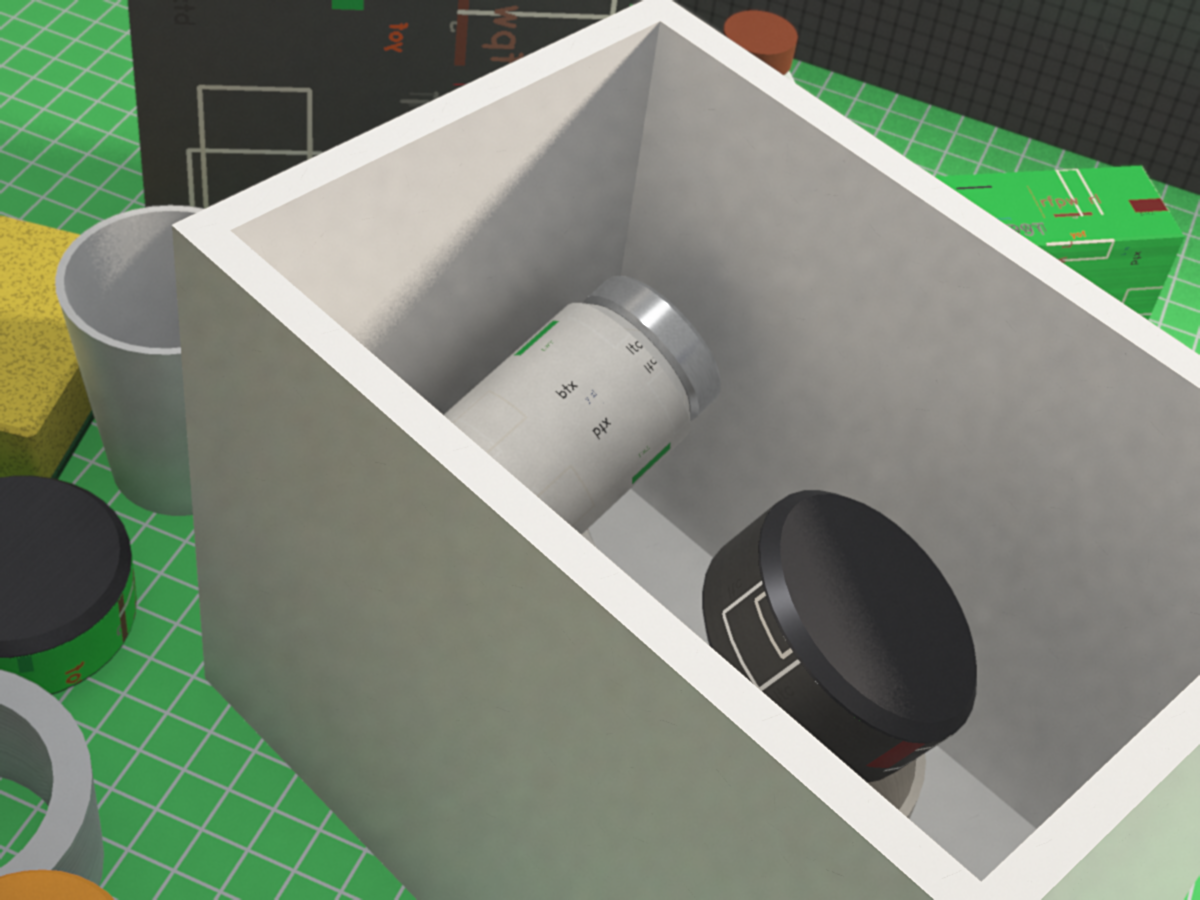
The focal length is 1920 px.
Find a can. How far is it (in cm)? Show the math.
Position in the image: (844, 629)
Edge pixels: (741, 531), (963, 724)
Apparent size = sqrt((963 - 741)**2 + (724 - 531)**2) = 294 px
Physical size ~ 8.5 cm
Depth = focal length * physical size / apparent size = 1920 * 8.5 / 294 = 55.5 cm
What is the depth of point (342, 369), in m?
0.52
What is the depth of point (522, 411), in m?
0.63
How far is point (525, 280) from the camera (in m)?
0.68
